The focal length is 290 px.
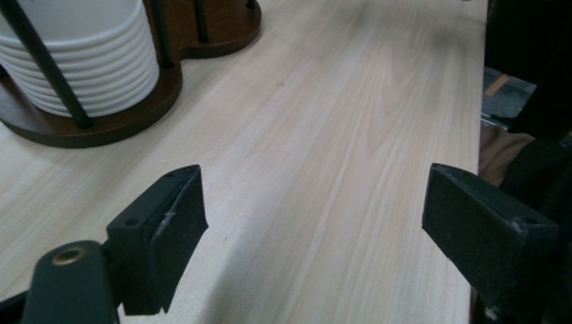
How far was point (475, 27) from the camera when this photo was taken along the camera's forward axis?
0.32 meters

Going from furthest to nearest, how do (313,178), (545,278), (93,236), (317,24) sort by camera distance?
1. (317,24)
2. (313,178)
3. (93,236)
4. (545,278)

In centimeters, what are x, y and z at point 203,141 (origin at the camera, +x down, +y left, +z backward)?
(-1.3, 5.1, -17.8)

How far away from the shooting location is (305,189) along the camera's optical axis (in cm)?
17.0

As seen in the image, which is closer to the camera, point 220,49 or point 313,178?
point 313,178

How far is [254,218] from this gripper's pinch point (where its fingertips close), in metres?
0.05

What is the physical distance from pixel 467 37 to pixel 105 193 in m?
0.35

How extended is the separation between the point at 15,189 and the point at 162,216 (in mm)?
128

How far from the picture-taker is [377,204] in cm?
17.2

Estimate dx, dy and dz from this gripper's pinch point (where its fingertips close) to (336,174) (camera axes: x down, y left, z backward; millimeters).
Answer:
(0, -21, -66)

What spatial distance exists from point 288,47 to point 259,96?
0.07 metres

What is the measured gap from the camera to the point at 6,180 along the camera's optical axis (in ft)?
0.48

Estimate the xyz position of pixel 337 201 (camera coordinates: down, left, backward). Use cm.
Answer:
(2.3, -3.0, -16.9)

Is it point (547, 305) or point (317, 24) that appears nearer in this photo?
point (547, 305)

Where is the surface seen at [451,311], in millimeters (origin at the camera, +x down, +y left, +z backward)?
(74, -82, -144)

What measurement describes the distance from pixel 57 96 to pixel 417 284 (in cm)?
20.8

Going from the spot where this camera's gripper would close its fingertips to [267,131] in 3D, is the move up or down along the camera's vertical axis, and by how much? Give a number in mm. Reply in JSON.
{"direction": "up", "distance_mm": 27}

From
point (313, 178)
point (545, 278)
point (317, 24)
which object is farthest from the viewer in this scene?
point (317, 24)

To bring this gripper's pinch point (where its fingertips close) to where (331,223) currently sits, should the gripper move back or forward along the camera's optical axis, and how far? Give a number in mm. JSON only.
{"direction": "forward", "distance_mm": 47}

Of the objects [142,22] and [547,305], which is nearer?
[547,305]

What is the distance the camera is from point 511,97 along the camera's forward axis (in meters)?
1.33

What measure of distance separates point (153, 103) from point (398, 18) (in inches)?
10.30

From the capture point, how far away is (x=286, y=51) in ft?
0.79

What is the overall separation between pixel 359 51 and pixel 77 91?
0.694ft

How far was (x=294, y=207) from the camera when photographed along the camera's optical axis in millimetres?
163

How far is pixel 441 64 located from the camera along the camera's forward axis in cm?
26.7

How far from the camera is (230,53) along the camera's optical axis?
0.23 m
